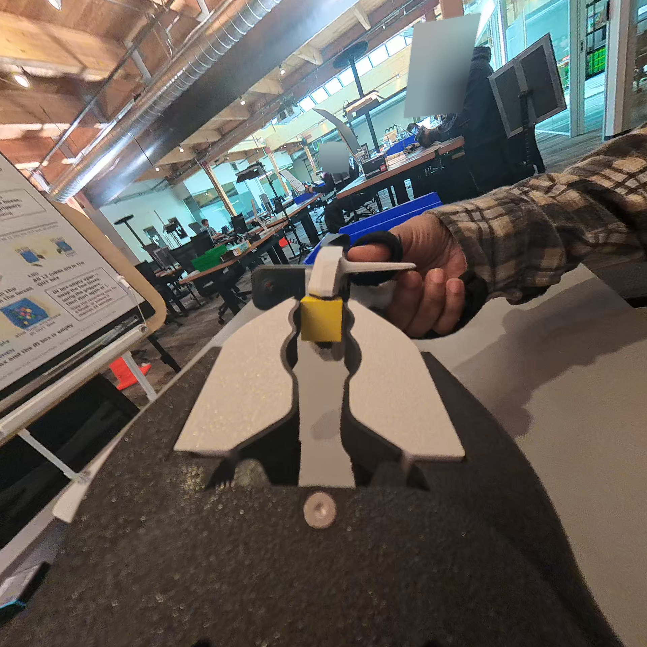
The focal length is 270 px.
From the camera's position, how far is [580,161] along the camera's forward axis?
26.8cm

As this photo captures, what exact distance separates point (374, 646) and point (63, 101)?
5998mm

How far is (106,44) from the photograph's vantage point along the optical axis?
10.837 feet

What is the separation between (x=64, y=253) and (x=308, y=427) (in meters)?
0.417

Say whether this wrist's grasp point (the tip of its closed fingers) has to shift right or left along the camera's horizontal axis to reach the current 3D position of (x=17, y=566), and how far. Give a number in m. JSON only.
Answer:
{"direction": "left", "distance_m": 0.374}

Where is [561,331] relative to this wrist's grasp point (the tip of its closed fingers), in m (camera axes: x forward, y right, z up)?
(0.142, 0.251, -0.018)

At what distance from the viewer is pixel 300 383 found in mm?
402

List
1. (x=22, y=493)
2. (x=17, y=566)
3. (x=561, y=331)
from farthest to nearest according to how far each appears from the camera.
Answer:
(x=22, y=493)
(x=17, y=566)
(x=561, y=331)

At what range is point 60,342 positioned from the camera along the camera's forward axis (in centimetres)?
34.7

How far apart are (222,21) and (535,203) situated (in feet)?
14.457

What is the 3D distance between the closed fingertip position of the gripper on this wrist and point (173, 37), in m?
5.369

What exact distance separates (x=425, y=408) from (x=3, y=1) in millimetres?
4803

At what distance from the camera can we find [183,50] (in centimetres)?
327.7

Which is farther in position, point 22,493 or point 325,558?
point 22,493

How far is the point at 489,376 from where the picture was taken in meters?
0.277

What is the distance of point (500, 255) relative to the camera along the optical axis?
0.227m

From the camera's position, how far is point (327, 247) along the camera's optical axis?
16.5 centimetres

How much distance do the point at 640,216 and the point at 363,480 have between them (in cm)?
32.7

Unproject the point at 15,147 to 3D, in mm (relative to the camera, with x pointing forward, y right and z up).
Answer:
(3943, -4476, 2553)

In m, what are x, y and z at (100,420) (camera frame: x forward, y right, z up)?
(1.068, -0.876, -0.380)

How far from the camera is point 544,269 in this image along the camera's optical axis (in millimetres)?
244

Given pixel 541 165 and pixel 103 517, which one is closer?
pixel 103 517

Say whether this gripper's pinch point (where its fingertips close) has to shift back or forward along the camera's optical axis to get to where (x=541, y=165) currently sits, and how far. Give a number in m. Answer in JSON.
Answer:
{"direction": "forward", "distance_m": 1.547}

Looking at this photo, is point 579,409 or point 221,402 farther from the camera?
point 579,409

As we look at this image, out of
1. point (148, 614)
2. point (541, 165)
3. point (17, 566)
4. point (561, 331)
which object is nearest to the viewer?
point (148, 614)

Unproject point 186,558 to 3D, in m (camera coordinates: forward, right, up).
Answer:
(0.043, -0.022, -0.037)

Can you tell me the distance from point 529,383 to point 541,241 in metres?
0.128
